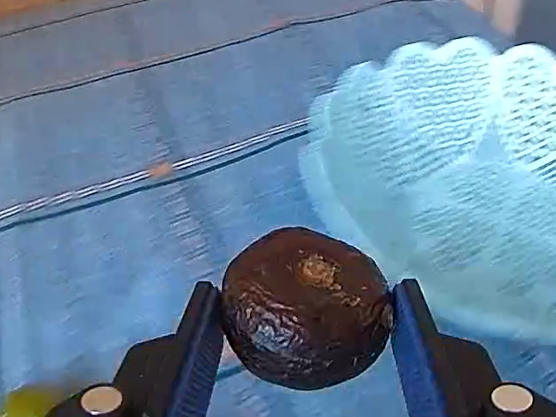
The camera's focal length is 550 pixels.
Operator: For my lab report, what is the width of the dark avocado? Use cm. Format: JSON
Robot: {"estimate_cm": 3.8}
Operator: Let me check the distance from the blue cloth at (73, 161) to the dark avocado at (309, 313). Use cm. Format: JSON
Robot: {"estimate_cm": 26.7}
